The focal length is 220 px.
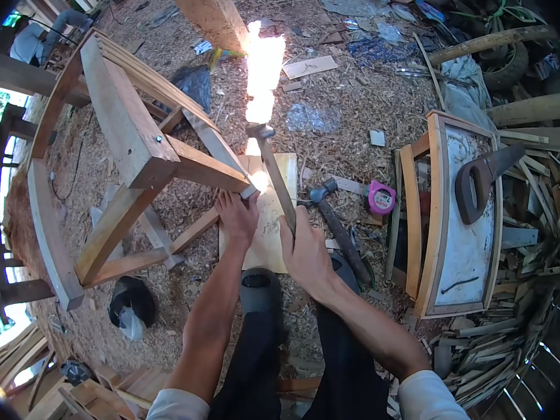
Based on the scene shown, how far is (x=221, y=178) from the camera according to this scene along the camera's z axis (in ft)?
1.06

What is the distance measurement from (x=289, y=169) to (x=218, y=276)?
0.29m

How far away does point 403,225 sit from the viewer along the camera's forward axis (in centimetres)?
51.3

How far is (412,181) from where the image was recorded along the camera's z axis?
427mm

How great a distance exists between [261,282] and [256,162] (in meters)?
0.29

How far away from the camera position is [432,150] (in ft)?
1.05

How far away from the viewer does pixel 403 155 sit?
472 mm

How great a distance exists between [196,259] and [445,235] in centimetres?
58.8

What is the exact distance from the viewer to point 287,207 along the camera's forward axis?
0.29 metres

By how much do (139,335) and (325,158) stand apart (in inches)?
31.49

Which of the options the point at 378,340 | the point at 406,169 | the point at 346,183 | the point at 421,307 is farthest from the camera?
the point at 346,183

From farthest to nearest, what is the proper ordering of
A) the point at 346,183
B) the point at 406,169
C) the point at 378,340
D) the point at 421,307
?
1. the point at 346,183
2. the point at 406,169
3. the point at 421,307
4. the point at 378,340

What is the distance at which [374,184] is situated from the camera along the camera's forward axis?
1.631 ft

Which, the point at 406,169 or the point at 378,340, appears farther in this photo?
the point at 406,169

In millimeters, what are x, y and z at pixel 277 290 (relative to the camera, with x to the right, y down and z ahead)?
(-6, 196, 503)

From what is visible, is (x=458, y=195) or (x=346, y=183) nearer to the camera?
(x=458, y=195)

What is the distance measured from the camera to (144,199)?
20.5cm

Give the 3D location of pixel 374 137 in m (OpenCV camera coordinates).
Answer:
(0.263, -0.202, 0.534)

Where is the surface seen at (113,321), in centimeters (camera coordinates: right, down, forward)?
(-55.7, 37.6, 49.0)

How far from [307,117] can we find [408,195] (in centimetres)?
33.8

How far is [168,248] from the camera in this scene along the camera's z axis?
522mm

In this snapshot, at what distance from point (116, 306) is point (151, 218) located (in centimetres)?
33.4

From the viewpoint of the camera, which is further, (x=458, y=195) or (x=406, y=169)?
(x=406, y=169)
